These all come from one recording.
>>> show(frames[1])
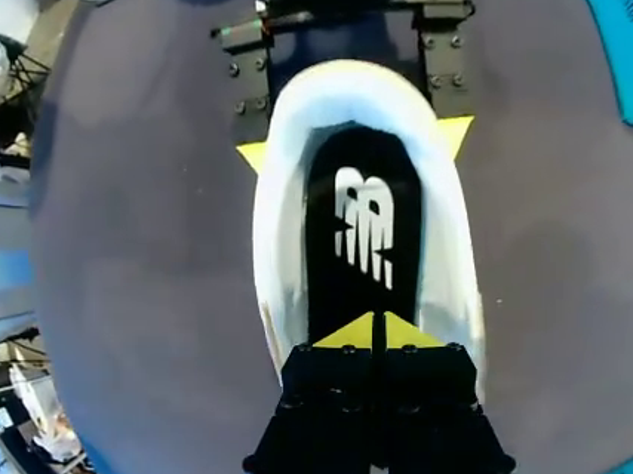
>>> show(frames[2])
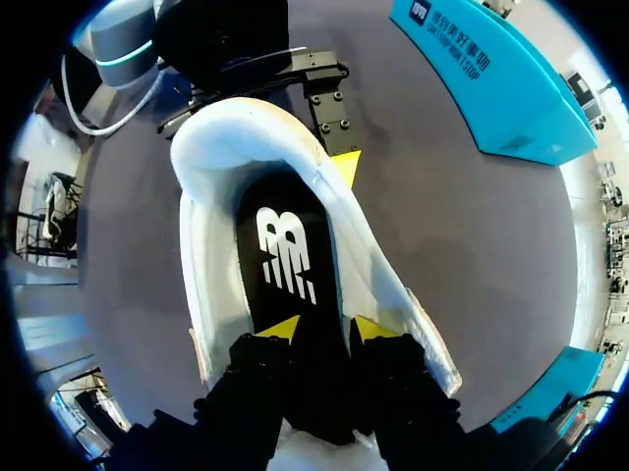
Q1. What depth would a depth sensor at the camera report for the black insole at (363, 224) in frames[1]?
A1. That's 142 mm.

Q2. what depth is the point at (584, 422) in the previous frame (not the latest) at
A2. Looks like 171 mm.

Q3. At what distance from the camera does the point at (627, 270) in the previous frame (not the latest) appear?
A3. Maybe 161 mm.

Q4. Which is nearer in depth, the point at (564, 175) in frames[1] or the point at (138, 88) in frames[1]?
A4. Closer: the point at (564, 175) in frames[1]

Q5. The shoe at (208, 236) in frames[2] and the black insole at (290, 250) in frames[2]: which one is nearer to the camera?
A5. The shoe sits closer.

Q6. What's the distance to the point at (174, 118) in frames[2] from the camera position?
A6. I'd say 89 mm.

